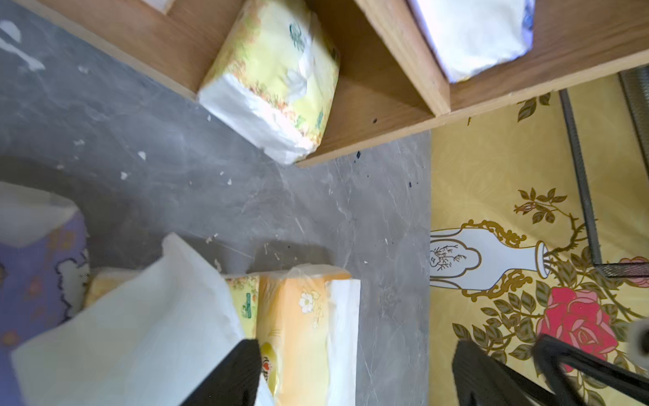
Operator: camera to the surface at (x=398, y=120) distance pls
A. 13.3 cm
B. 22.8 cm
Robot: B. 22.8 cm
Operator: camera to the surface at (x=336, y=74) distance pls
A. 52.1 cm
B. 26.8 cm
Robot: B. 26.8 cm
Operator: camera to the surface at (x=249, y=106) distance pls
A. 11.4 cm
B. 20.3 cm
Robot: B. 20.3 cm
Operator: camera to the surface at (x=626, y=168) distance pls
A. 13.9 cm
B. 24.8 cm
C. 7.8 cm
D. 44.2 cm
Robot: D. 44.2 cm
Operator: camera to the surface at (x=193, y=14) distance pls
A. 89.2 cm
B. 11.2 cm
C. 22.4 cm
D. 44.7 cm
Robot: C. 22.4 cm
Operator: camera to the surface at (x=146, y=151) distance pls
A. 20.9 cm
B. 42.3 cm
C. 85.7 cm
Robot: A. 20.9 cm
